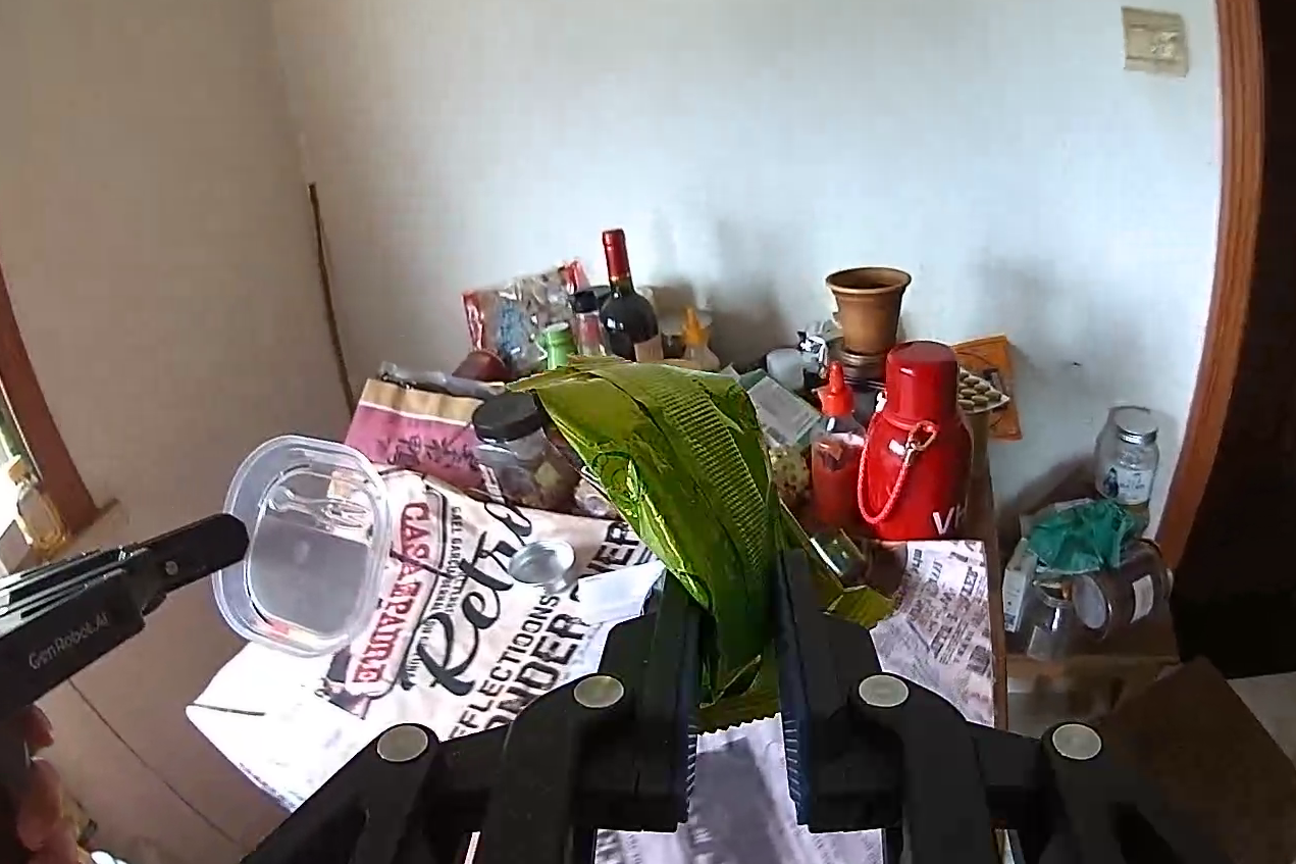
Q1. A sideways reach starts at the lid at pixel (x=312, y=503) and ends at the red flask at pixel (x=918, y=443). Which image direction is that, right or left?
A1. right

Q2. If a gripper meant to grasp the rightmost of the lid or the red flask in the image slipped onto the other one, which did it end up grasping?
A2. the lid

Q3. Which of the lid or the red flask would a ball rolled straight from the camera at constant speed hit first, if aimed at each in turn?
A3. the lid

